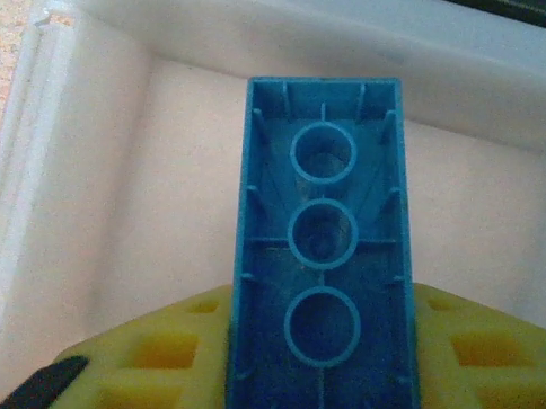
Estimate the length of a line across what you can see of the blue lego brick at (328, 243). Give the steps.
Physical span ≈ 3.0 cm
Opposite edges: (237, 243), (408, 243)
Span in the image = 408 − 237 = 171 px
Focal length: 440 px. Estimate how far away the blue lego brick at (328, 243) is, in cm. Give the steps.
Depth = focal length × physical span ÷ span in the image = 440 × 3.0 ÷ 171 = 7.7 cm
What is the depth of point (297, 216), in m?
0.077
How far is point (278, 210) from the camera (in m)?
0.086
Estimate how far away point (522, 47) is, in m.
0.093
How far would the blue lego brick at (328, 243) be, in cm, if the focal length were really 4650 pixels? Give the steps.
Depth = focal length × physical span ÷ span in the image = 4650 × 3.0 ÷ 171 = 81.6 cm
